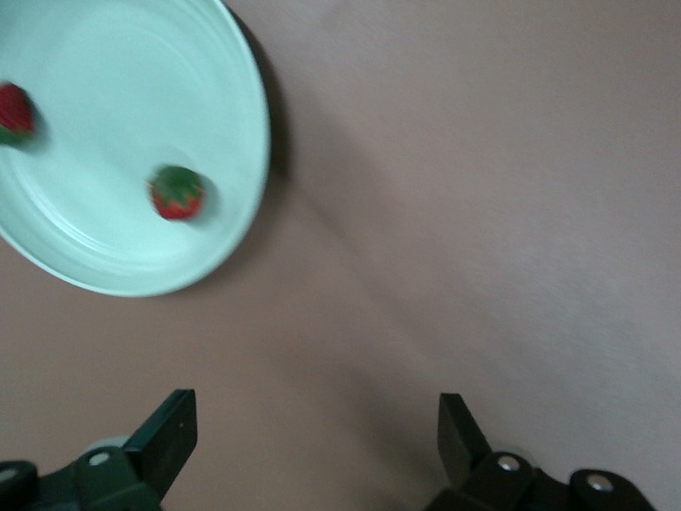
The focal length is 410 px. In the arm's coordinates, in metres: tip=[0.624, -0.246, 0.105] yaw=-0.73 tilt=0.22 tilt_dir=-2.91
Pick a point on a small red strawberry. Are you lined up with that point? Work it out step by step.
Small red strawberry: pixel (176, 186)
Where the gripper would land: (349, 310)
Error right in the image ≈ -0.095 m
Error up in the image ≈ 0.083 m
Image right, in the arm's axes = (cos(yaw), sin(yaw)) = (cos(-0.73), sin(-0.73)) = (0.745, -0.667)
Image up, in the arm's axes = (-sin(yaw), cos(yaw)) = (0.667, 0.745)
Move = error right * image right + error up * image up = -0.095 * (0.745, -0.667) + 0.083 * (0.667, 0.745) = (-0.015, 0.125) m
Goal = tip + move = (0.624, -0.246) + (-0.015, 0.125) = (0.609, -0.121) m
Distance to move = sqrt((-0.015)^2 + 0.125^2) = 0.126 m
Lined up (within 0.02 m)? 0.126 >= 0.02, so no
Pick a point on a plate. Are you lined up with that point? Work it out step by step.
Plate: pixel (138, 85)
Where the gripper would land: (349, 310)
Error right in the image ≈ -0.123 m
Error up in the image ≈ 0.141 m
Image right, in the arm's axes = (cos(yaw), sin(yaw)) = (cos(-0.73), sin(-0.73)) = (0.745, -0.667)
Image up, in the arm's axes = (-sin(yaw), cos(yaw)) = (0.667, 0.745)
Move = error right * image right + error up * image up = -0.123 * (0.745, -0.667) + 0.141 * (0.667, 0.745) = (0.002, 0.187) m
Goal = tip + move = (0.624, -0.246) + (0.002, 0.187) = (0.626, -0.059) m
Distance to move = sqrt(0.002^2 + 0.187^2) = 0.187 m
Lined up (within 0.02 m)? 0.187 >= 0.02, so no
